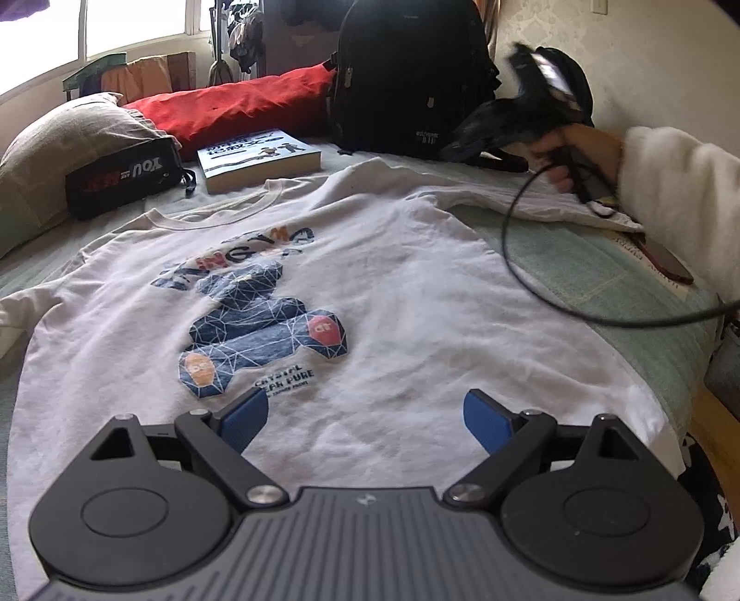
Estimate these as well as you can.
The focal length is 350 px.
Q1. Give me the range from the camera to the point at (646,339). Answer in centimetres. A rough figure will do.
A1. 24 cm

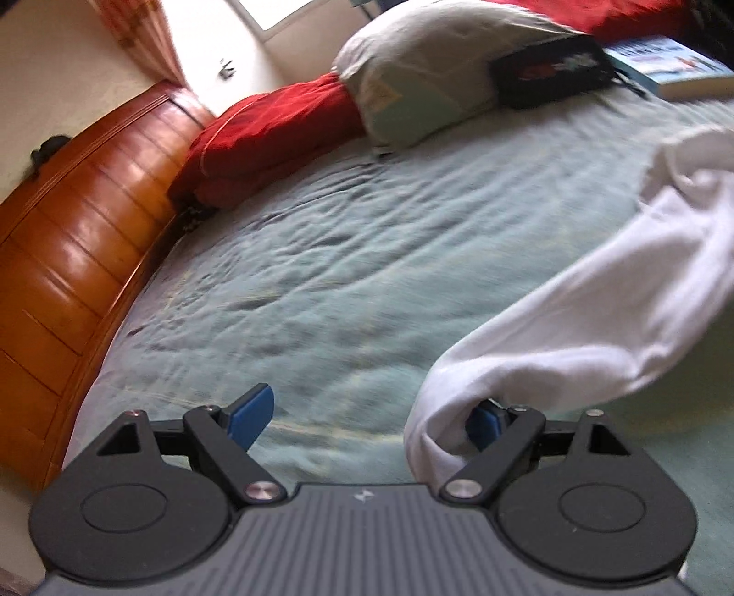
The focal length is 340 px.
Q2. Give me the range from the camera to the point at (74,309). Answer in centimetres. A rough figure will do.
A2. 67 cm

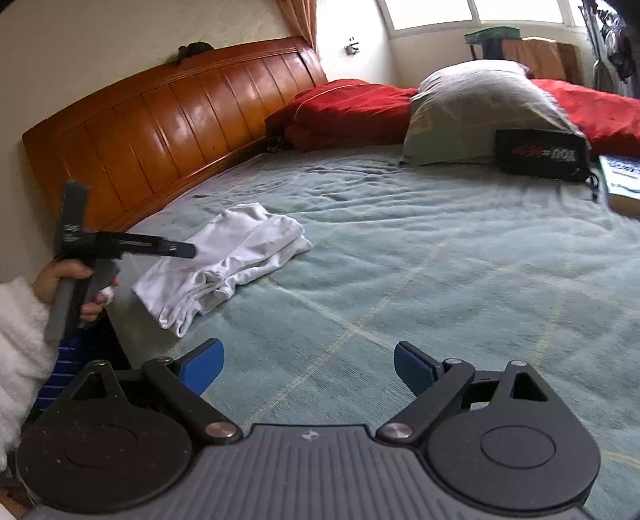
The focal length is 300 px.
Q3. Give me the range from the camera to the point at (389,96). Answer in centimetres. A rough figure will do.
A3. 94 cm

